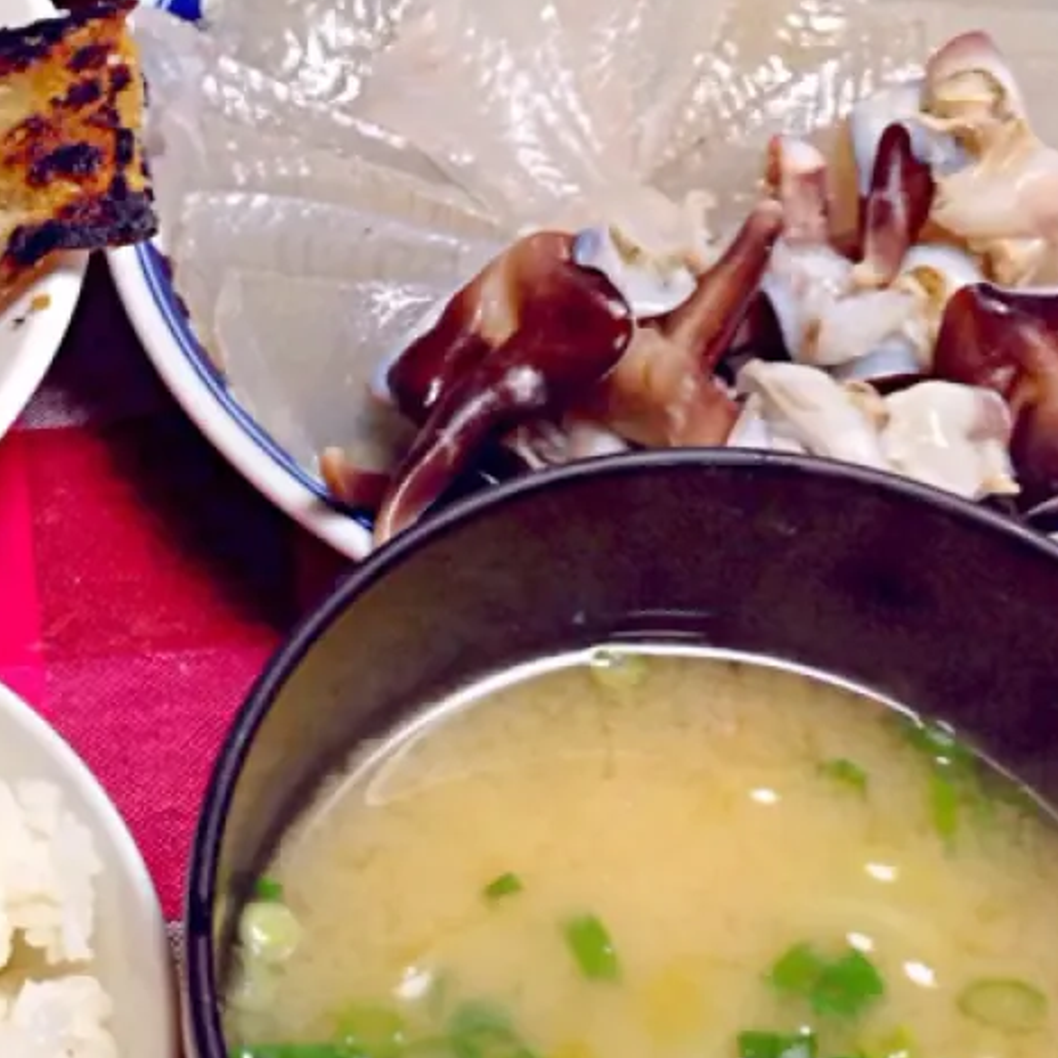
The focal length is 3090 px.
What's the z-distance of the white fish sashimi slice at (311, 183) from the camera (meters)? Use a full sentence. The distance from the camera to the white fish sashimi slice at (311, 183) is 0.436 m.
